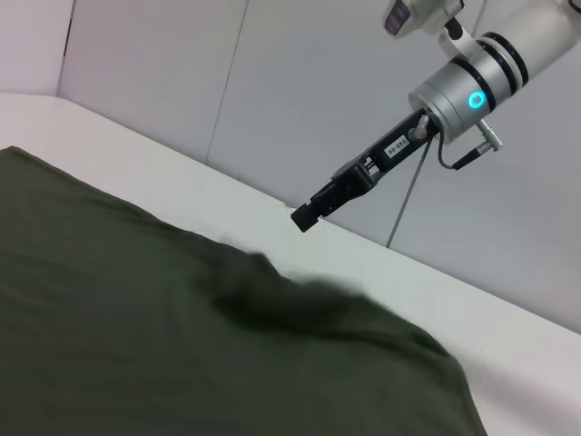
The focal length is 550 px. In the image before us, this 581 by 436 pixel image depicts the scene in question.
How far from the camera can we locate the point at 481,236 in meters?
0.832

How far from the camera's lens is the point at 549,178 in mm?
778

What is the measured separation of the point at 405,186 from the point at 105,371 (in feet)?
1.933

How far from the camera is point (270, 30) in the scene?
91.6cm

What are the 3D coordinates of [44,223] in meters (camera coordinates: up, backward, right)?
(-0.002, -0.587, -0.252)

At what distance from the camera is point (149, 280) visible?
54.3 centimetres

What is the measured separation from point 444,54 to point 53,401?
2.250 feet

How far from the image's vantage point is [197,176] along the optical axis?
939 millimetres

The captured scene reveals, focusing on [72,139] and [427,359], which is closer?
[427,359]

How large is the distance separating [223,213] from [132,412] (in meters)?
0.464

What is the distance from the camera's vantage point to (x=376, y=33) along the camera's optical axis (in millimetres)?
841

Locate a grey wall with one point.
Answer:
(272,83)

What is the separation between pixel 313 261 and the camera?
0.738m

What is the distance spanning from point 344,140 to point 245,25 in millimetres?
258

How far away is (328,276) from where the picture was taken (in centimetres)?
70.1

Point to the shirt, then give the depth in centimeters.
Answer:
(136, 318), 47.2 centimeters

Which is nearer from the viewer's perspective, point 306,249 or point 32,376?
point 32,376

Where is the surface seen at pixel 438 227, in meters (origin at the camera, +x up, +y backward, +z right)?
(-0.009, -0.857, 0.238)

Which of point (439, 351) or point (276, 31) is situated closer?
point (439, 351)
